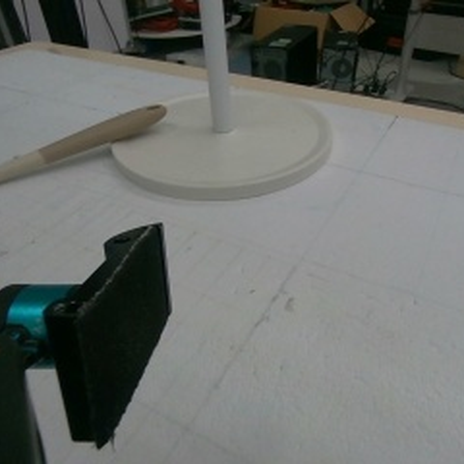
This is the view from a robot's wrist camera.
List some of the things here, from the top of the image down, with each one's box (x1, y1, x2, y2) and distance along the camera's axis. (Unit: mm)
1. cardboard box: [253, 2, 373, 50], 2570 mm
2. black computer speaker: [251, 25, 317, 85], 1704 mm
3. black computer speaker: [319, 31, 360, 91], 1739 mm
4. white round stand: [112, 93, 333, 199], 381 mm

